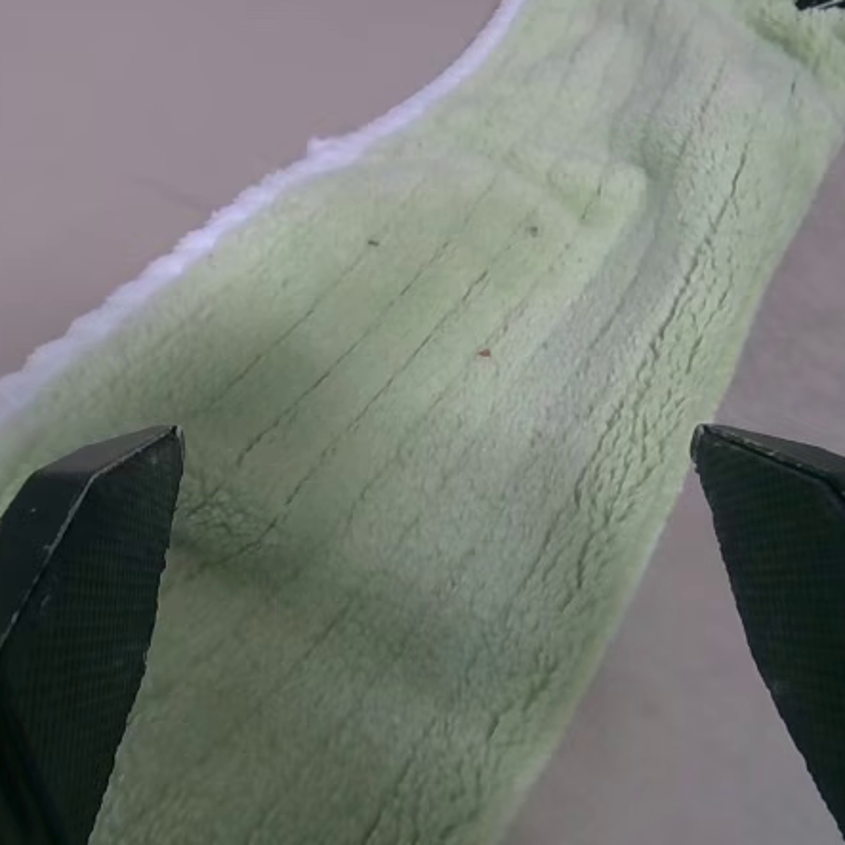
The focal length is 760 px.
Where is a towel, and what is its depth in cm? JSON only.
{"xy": [437, 357], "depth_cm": 15.8}
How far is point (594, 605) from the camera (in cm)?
13.3
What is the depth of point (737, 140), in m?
0.20
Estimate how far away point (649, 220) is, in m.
0.19
